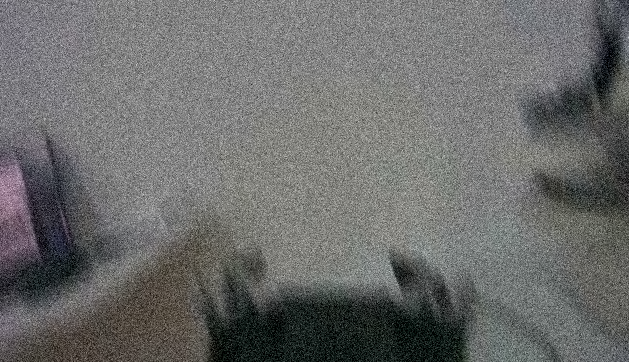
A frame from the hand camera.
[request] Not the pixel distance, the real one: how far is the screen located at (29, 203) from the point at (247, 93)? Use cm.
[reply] 46
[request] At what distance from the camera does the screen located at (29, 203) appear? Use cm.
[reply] 61
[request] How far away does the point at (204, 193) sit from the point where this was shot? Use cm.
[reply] 63
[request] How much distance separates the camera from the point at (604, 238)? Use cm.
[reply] 25
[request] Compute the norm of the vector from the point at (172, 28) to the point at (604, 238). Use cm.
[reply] 66
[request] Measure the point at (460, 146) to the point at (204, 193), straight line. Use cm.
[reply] 49
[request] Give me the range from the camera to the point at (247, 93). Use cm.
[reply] 59
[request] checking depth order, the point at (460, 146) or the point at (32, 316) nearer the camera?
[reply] point at (32, 316)
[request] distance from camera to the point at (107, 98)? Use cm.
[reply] 60
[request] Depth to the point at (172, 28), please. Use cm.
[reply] 57
